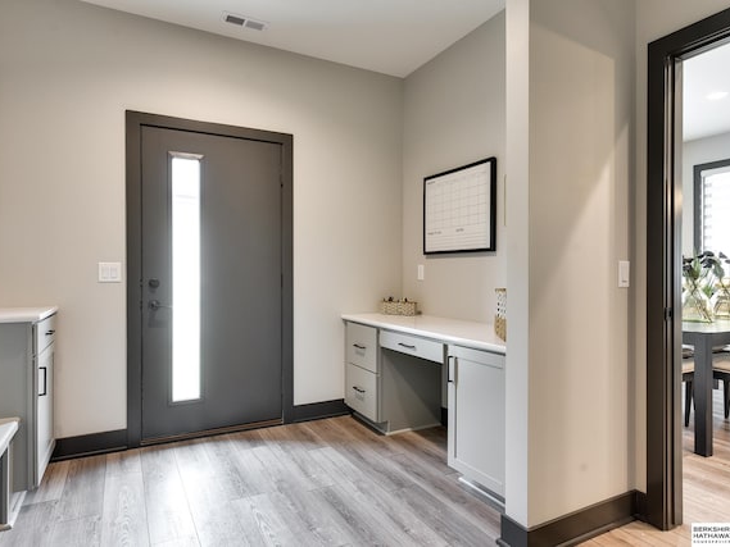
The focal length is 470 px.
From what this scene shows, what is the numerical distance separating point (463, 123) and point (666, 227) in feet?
5.42

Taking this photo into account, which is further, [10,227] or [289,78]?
[289,78]

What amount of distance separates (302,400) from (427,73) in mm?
2713

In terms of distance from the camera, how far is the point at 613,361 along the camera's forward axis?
2.06 meters

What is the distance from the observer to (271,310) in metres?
3.44

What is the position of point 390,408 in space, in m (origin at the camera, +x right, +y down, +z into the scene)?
(0.18, 0.93, 3.22)

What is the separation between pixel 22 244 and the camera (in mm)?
2732

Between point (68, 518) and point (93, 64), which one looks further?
point (93, 64)

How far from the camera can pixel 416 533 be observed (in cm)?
201

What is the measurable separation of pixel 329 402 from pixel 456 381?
4.80ft

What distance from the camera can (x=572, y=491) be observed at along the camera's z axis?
1.95 metres

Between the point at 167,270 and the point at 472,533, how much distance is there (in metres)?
2.38

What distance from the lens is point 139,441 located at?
301cm

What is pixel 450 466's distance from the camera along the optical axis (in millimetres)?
2539

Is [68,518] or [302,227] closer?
[68,518]

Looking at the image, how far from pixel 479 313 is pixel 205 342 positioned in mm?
1882

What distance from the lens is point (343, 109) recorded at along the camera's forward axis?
146 inches

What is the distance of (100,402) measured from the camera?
2917mm

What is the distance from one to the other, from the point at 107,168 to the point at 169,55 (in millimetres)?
863

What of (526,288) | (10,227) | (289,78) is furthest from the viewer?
(289,78)

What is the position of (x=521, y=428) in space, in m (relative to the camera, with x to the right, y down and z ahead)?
(0.63, 0.62, 1.85)

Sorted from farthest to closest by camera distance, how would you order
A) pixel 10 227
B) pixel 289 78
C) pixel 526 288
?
pixel 289 78
pixel 10 227
pixel 526 288

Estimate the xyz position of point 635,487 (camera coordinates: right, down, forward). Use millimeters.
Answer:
(1240, 981, 2112)
